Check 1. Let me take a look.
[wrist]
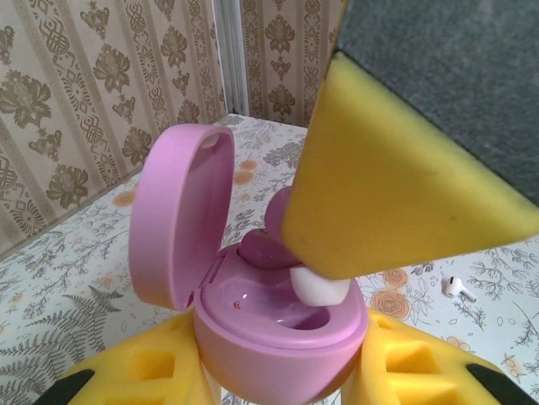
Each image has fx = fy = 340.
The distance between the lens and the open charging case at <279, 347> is 6.0 cm.
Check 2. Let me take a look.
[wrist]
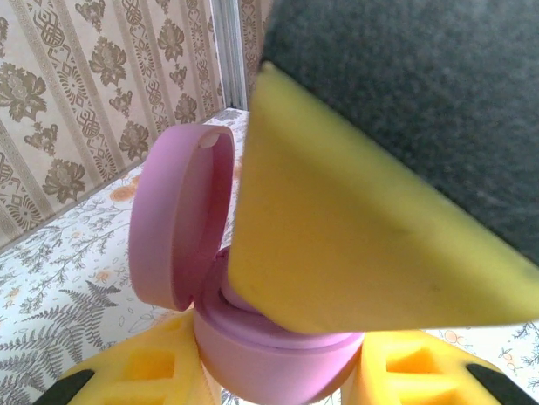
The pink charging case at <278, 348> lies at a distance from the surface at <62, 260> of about 44.4 cm.
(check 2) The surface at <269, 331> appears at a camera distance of 6.1 cm.
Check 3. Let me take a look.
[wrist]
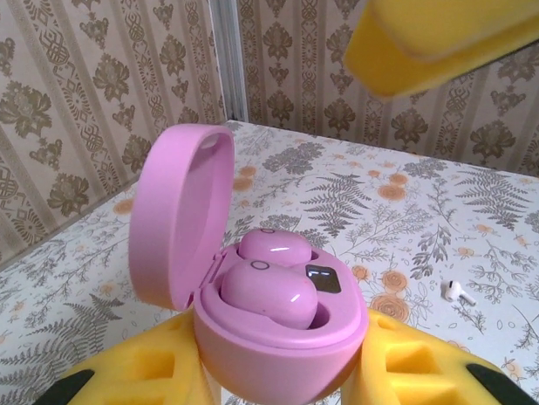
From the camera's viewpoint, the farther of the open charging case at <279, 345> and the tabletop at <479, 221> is the tabletop.
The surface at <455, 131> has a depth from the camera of 60.9 cm.
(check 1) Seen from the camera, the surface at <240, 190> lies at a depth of 52.9 cm.
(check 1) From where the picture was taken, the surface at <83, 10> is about 47.7 cm away.
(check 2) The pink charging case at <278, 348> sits 5.9 cm from the camera.
